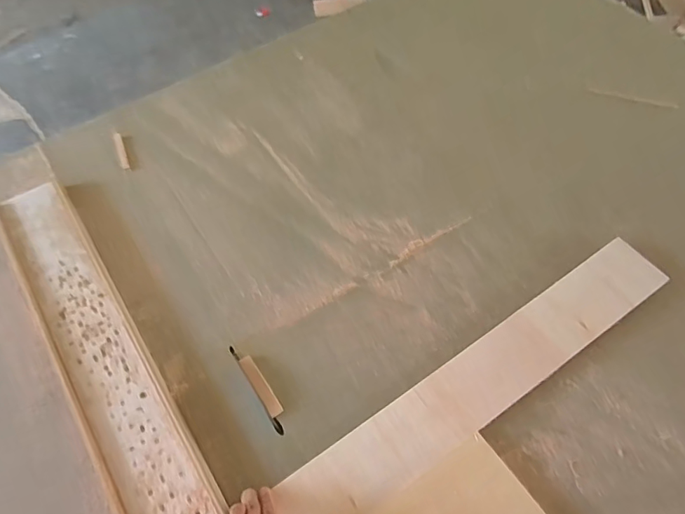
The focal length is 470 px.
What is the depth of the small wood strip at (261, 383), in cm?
66.9
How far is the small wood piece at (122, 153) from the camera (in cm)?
89.5
